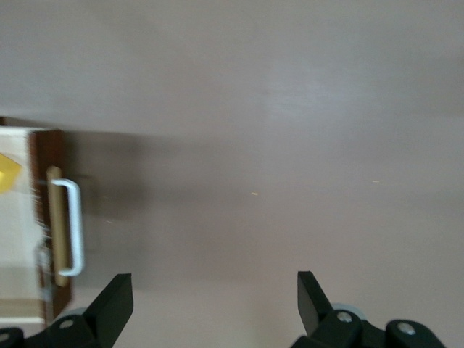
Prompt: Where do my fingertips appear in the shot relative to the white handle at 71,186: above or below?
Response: The fingertips appear below the white handle at 71,186 in the shot.

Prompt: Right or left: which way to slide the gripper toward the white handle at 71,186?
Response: Looks like left.

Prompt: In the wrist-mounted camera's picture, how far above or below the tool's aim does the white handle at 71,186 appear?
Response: It's 0.8 centimetres up.

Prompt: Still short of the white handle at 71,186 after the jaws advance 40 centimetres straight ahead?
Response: No.

